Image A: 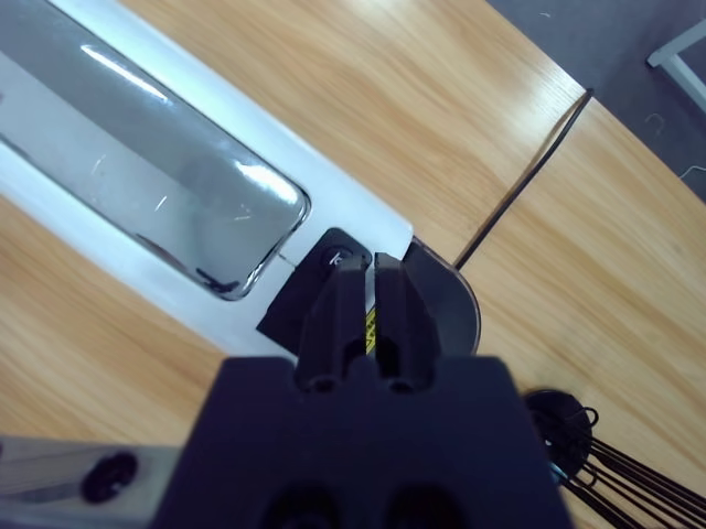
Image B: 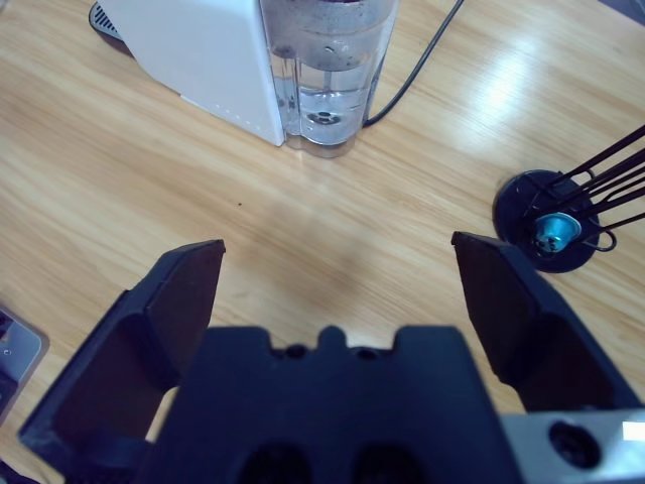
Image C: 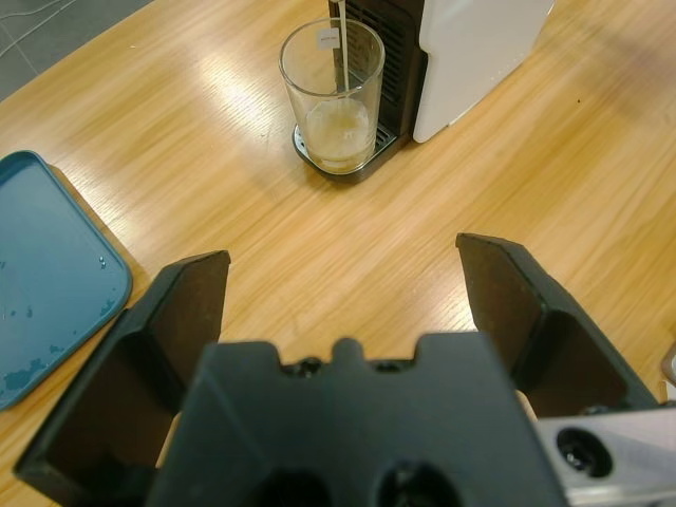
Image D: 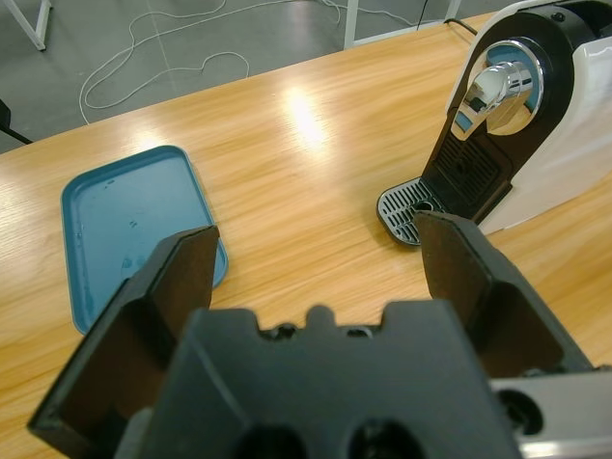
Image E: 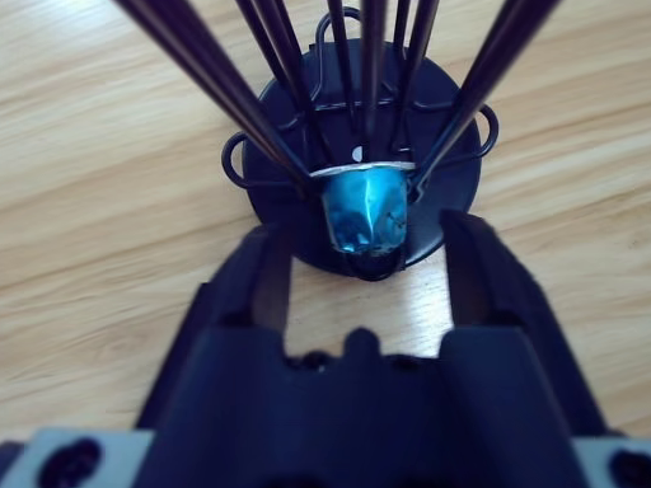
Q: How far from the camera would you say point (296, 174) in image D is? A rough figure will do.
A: 401 millimeters
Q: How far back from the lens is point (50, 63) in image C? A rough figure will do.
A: 1415 millimeters
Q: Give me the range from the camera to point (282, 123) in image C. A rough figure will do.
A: 331 millimeters
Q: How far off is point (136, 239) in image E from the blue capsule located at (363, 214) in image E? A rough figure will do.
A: 119 millimeters
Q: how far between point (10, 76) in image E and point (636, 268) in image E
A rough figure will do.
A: 320 millimeters
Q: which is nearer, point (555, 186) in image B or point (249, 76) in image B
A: point (249, 76) in image B
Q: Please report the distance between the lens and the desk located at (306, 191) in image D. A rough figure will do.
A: 386 millimeters
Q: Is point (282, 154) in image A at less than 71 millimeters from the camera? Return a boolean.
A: false
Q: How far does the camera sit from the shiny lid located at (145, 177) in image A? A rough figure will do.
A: 114 millimeters
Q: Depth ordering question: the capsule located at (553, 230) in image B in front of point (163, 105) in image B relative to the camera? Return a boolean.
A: true
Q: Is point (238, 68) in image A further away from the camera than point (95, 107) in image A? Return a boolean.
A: true
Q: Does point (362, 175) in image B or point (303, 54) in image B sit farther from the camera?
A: point (362, 175) in image B
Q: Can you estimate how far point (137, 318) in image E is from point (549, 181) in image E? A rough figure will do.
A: 206 millimeters
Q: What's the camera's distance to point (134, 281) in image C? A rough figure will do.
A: 283 millimeters
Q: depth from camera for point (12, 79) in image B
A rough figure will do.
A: 323 millimeters
